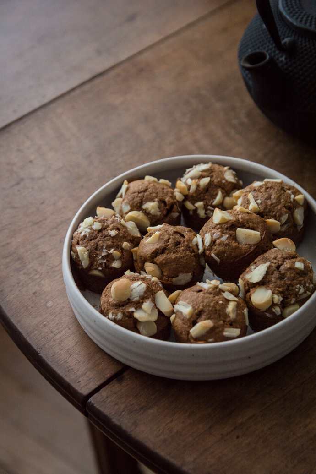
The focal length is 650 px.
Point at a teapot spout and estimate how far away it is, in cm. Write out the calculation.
Position in the image: (264, 80)
Opposite edges: (253, 51), (275, 109)
Apparent span = sqrt((275 - 253)**2 + (109 - 51)**2) = 62 px
Actual span ~ 5.2 cm
Depth = focal length * actual span / apparent span = 650 * 5.2 / 62 = 54.5 cm
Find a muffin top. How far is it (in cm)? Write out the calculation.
Position in the image: (209, 313)
Opposite edges: (171, 319), (247, 309)
Apparent span = sqrt((247 - 171)**2 + (319 - 309)**2) = 77 px
Actual span ~ 5.1 cm
Depth = focal length * actual span / apparent span = 650 * 5.1 / 77 = 43.1 cm
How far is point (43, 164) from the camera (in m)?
0.630
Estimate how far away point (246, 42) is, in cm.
59.4
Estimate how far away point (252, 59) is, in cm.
53.6
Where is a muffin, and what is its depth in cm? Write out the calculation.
Position in the image: (103, 248)
Opposite edges: (88, 288), (117, 215)
Apparent span = sqrt((117 - 88)**2 + (288 - 215)**2) = 79 px
Actual span ~ 5.8 cm
Depth = focal length * actual span / apparent span = 650 * 5.8 / 79 = 47.7 cm
